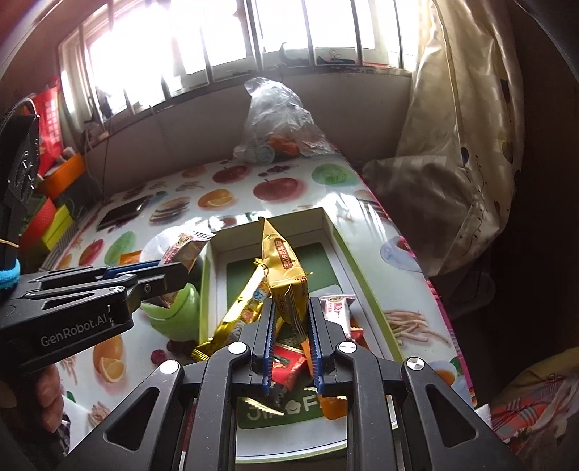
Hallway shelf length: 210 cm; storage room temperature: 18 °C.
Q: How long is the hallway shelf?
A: The hallway shelf is 210 cm long.
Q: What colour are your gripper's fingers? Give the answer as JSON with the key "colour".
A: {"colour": "black"}
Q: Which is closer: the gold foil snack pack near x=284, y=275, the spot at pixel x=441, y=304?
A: the gold foil snack pack near x=284, y=275
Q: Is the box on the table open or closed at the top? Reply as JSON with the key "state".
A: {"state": "open"}
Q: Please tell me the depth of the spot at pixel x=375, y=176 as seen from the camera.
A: approx. 57.9 cm
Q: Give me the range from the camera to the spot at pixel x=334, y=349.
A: approx. 7.7 cm
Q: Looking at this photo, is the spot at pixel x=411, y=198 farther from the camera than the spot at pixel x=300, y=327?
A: yes
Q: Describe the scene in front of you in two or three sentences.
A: A black two-fingered gripper is holding a shiny gold packet above a white-rimmed box that contains several other packaged items. The box sits on a table with a fruit-patterned covering, next to a green container. Behind the table there are bright windows and a patterned curtain, and a person's hand is visible at the left edge.
